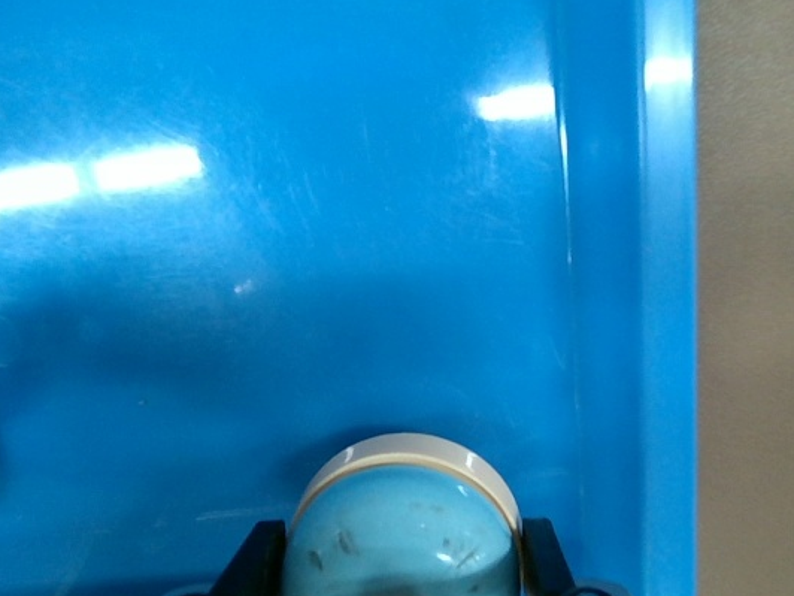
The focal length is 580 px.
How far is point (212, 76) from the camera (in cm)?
15.4
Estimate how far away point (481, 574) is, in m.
0.127
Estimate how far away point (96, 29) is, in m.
0.151
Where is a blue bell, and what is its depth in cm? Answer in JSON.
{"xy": [403, 554], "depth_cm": 12.3}
